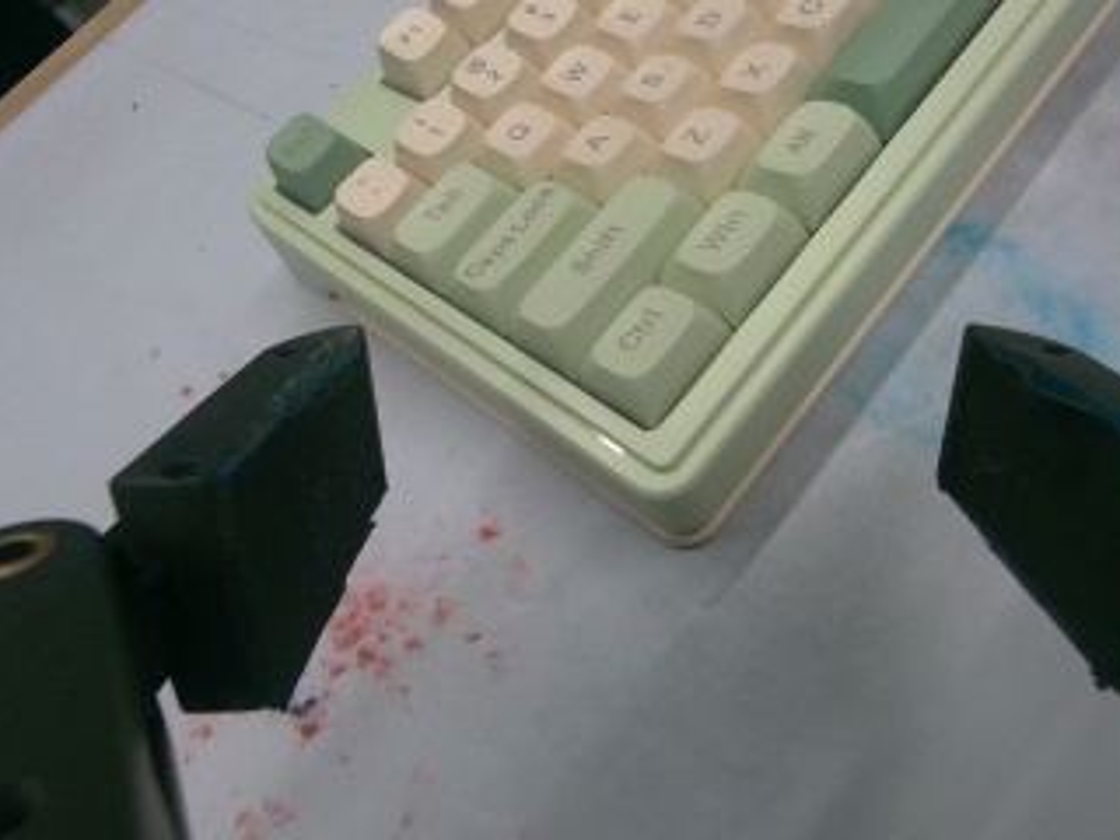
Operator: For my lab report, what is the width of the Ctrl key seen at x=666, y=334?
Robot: 0.022 meters.
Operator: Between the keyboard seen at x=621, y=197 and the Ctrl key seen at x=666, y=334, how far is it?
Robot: 0.034 meters.
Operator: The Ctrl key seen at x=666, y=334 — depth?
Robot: 0.126 meters.
